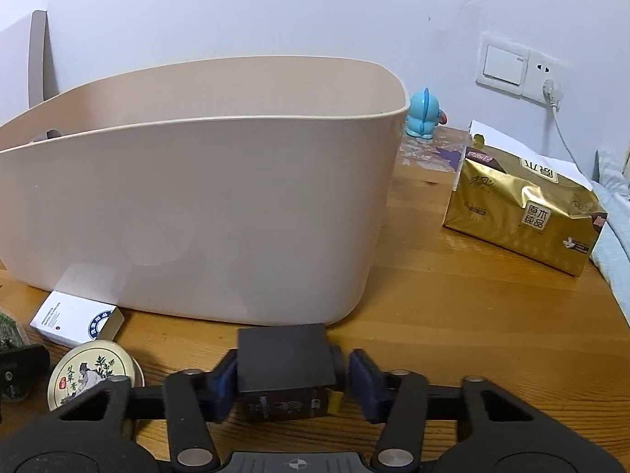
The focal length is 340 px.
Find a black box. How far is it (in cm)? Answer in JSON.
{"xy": [291, 376], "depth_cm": 11.9}
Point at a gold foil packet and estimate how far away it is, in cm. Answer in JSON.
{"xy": [509, 201], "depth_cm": 21.3}
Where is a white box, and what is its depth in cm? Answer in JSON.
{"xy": [68, 320], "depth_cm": 17.0}
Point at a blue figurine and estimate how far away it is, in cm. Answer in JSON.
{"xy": [425, 114], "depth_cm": 40.0}
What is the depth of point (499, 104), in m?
0.437
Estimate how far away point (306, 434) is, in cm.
14.2
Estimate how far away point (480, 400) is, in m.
0.074
